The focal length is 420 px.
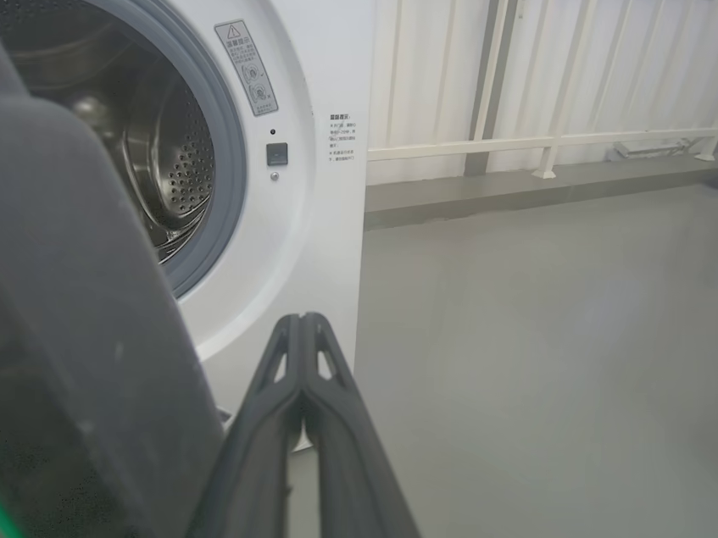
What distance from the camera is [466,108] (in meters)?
1.45

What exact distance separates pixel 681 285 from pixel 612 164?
30.47 inches

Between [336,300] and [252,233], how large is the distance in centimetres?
13.5

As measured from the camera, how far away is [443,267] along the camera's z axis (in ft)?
3.84

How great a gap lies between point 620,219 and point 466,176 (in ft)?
1.76

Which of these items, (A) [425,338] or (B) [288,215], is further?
(A) [425,338]

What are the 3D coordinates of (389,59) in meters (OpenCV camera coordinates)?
(0.089, -0.624, 1.249)

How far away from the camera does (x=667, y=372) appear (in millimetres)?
864

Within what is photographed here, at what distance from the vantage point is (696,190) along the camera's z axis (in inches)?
72.87

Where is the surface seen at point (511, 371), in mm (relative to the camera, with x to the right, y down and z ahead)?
(280, 191, 835)

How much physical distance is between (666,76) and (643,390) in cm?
132.3

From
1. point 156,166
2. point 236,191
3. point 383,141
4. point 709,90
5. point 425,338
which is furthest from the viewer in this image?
point 709,90

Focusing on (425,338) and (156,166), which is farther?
(425,338)

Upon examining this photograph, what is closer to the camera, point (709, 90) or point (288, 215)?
point (288, 215)

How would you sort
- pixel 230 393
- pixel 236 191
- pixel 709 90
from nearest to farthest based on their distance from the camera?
pixel 236 191, pixel 230 393, pixel 709 90

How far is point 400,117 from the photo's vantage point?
137.4 cm

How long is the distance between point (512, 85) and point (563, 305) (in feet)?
2.60

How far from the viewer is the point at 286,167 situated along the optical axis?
424 millimetres

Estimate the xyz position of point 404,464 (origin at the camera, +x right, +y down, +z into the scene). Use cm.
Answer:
(6.4, 28.6, 64.2)

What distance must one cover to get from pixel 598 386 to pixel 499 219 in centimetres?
77.0

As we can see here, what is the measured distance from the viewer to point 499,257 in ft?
4.08

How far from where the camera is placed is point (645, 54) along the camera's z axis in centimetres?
148.4

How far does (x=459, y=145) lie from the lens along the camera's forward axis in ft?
4.87
